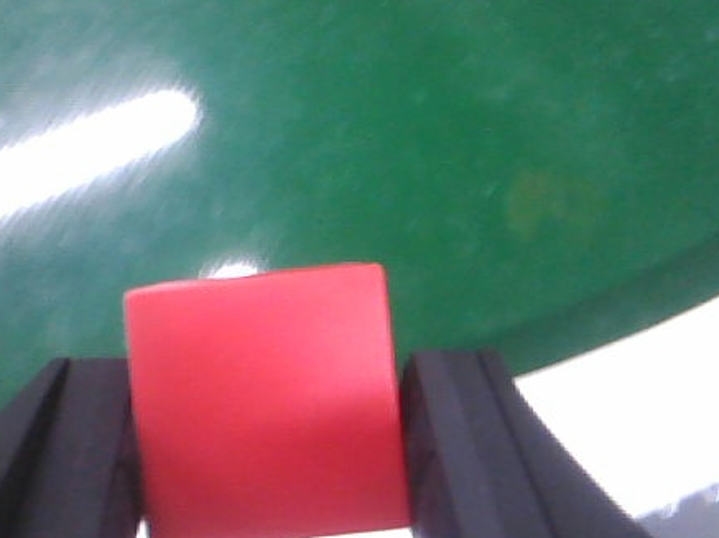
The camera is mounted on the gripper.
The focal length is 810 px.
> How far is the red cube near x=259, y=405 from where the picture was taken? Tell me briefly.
Depth: 106 millimetres.
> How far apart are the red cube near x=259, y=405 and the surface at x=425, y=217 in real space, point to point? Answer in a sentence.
It's about 307 millimetres.
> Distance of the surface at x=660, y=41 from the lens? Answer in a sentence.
That's 472 millimetres.
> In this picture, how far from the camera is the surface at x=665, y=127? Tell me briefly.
446 millimetres from the camera.
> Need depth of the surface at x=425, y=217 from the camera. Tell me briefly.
406 millimetres from the camera.
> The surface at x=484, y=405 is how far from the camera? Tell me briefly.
101 millimetres.
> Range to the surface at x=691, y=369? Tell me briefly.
Somewhere near 322 millimetres.
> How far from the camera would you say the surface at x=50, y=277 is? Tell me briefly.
Roughly 369 millimetres from the viewpoint.
